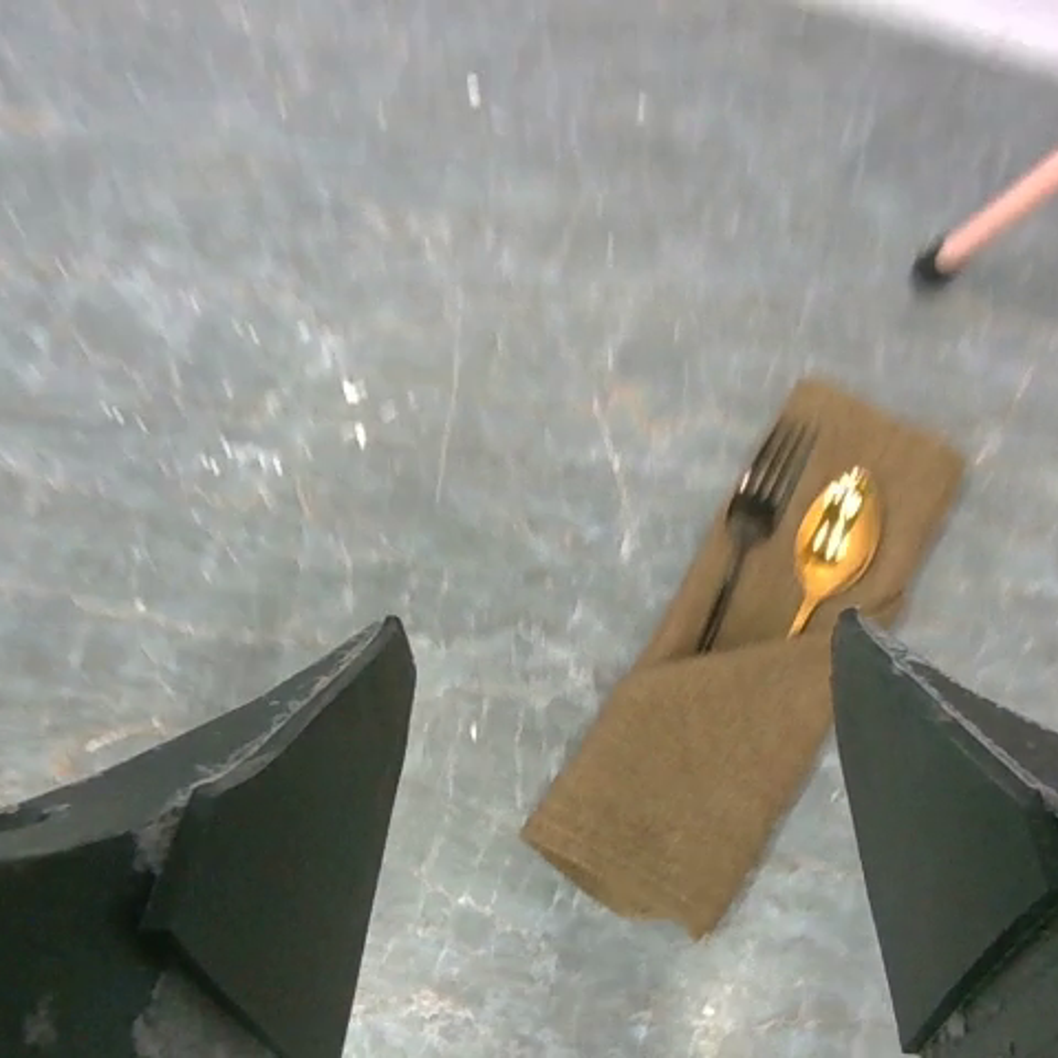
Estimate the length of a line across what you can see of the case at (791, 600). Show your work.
Actual span ≈ 24.8 cm
Edges: (605, 904), (903, 419)
Span in the image = √((903 − 605)² + (904 − 419)²) = 569 px
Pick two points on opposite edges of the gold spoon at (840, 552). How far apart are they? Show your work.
Actual span ≈ 3.4 cm
Edges: (797, 550), (874, 555)
Span in the image = √((874 − 797)² + (555 − 550)²) = 77 px
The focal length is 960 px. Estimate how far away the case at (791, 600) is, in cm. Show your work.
Depth = focal length × actual span ÷ span in the image = 960 × 24.8 ÷ 569 = 41.8 cm
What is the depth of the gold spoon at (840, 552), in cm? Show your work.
Depth = focal length × actual span ÷ span in the image = 960 × 3.4 ÷ 77 = 42.4 cm
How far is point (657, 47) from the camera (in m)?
0.561
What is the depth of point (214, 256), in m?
0.511
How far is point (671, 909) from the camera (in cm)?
37.4
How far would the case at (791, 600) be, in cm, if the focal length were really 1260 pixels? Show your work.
Depth = focal length × actual span ÷ span in the image = 1260 × 24.8 ÷ 569 = 54.9 cm
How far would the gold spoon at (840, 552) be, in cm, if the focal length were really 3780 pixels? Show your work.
Depth = focal length × actual span ÷ span in the image = 3780 × 3.4 ÷ 77 = 166.9 cm
